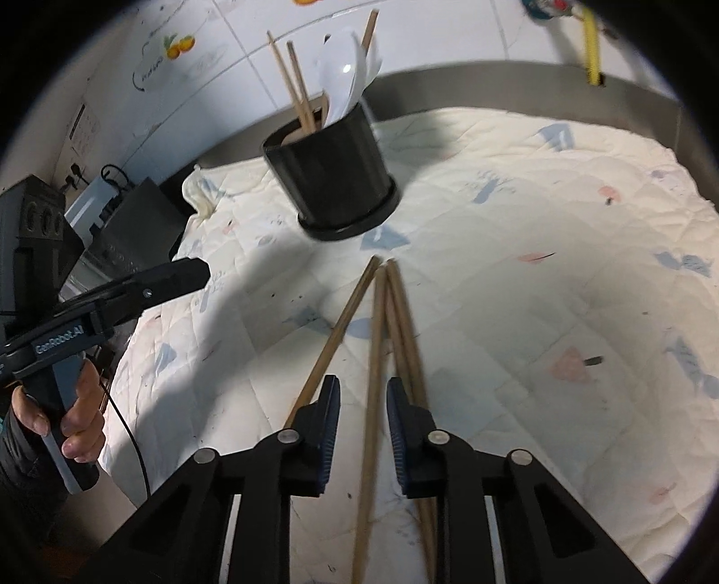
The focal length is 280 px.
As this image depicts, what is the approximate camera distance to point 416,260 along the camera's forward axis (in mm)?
215

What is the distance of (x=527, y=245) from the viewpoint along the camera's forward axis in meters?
0.18

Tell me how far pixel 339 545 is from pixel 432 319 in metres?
0.16

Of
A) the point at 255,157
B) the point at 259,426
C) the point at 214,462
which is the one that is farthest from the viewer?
the point at 255,157

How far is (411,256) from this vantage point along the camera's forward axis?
0.22 m

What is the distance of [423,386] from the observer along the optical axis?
0.16 meters

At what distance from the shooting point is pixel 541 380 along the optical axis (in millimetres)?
132

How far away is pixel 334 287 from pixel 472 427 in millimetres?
153

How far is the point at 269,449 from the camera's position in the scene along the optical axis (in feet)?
0.23

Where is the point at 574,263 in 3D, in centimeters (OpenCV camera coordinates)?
(16.1, -3.5, 16.0)

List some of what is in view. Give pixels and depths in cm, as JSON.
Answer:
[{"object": "black holder", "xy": [335, 180], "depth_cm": 21.2}]

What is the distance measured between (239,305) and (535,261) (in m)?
0.27

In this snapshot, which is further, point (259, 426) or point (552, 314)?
point (259, 426)

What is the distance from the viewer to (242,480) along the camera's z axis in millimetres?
61

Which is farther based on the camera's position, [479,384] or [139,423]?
[139,423]

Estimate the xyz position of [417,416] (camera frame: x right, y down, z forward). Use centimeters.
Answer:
(2.0, 3.8, 9.2)

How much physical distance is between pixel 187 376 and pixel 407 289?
0.760ft

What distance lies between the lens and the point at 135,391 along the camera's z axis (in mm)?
264
